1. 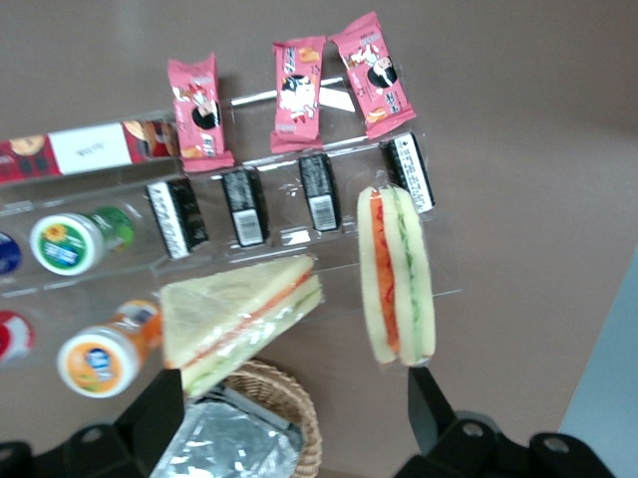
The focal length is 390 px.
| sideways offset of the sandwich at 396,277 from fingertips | right 6.5 cm |
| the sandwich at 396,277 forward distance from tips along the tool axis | 14.3 cm |
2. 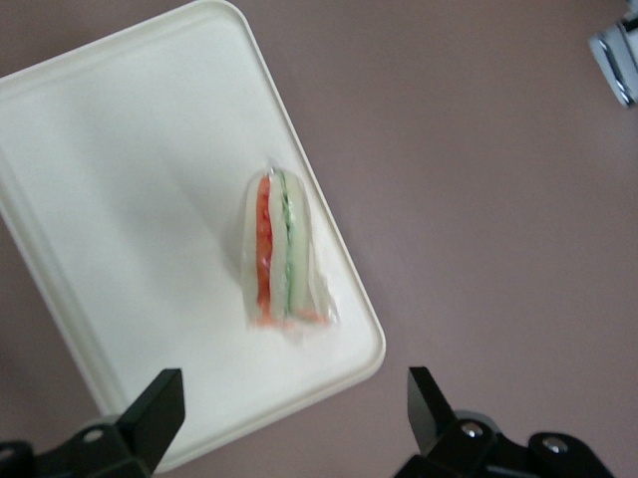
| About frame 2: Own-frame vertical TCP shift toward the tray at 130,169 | up |
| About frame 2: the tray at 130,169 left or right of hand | left |
